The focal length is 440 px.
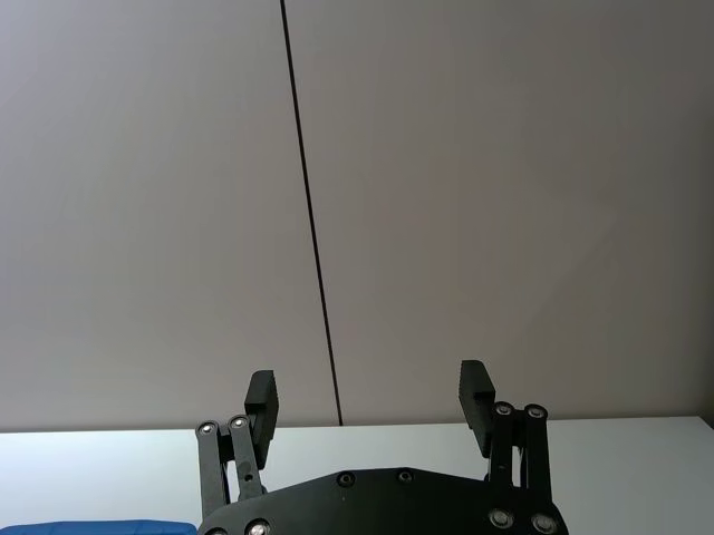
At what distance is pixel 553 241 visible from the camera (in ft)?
1.50

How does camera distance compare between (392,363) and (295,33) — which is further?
(392,363)

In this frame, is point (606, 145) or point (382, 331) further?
point (382, 331)

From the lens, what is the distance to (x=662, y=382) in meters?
0.48

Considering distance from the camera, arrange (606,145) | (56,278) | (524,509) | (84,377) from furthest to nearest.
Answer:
1. (84,377)
2. (56,278)
3. (606,145)
4. (524,509)

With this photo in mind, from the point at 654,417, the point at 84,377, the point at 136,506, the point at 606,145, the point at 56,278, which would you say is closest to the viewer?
the point at 606,145

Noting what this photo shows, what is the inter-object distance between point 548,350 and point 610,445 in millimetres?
114

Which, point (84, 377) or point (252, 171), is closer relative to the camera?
point (252, 171)

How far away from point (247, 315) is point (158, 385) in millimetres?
173

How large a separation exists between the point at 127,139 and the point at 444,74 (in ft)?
1.17

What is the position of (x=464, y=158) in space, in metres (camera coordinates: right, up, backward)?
(0.112, 0.112, -0.449)

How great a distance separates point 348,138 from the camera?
462 mm

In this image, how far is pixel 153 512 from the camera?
17.98 inches

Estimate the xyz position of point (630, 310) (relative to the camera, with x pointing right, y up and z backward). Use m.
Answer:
(0.295, -0.045, -0.465)

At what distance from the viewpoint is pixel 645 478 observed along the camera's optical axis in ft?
1.36

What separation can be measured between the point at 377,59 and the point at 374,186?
126mm

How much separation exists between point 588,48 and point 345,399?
460mm

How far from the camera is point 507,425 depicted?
142mm

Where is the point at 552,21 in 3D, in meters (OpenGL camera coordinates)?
(0.182, 0.227, -0.399)

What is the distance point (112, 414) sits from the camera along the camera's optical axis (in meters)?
0.61

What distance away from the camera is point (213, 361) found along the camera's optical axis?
0.57m

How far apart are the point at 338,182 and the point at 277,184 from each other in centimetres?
7.0

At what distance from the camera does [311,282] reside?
51.6cm
